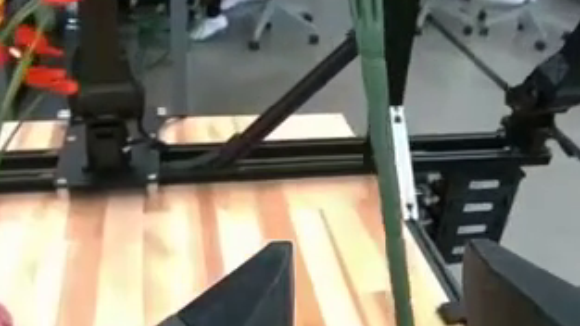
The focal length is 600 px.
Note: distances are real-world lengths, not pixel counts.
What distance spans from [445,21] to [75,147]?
11.937ft

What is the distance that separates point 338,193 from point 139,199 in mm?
256

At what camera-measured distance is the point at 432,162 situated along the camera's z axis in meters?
0.866

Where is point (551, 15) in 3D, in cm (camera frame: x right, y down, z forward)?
(191.3, -107.7, 425.5)

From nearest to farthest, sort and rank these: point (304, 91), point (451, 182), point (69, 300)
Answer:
point (69, 300)
point (304, 91)
point (451, 182)

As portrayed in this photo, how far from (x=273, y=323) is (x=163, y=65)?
2.863 metres

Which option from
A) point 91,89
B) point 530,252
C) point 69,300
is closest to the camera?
point 69,300

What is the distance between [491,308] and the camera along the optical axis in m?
0.088

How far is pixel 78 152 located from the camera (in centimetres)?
79.6

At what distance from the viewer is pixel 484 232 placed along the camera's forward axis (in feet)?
3.073

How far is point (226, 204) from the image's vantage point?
2.523ft

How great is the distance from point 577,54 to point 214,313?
84.1cm

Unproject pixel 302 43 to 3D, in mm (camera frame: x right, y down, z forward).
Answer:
(83, -708, 3565)

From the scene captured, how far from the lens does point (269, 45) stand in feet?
11.459

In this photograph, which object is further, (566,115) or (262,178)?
(566,115)

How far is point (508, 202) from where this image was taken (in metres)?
0.915

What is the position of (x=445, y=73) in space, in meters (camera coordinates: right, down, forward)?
(0.884, -0.508, 3.346)

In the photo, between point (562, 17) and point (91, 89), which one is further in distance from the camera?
point (562, 17)

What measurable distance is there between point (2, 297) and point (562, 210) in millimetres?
2167

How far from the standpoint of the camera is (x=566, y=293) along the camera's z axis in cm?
7.9

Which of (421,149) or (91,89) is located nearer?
(91,89)

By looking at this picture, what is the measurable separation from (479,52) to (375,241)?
10.657 feet

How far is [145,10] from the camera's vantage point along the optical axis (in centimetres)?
282.0
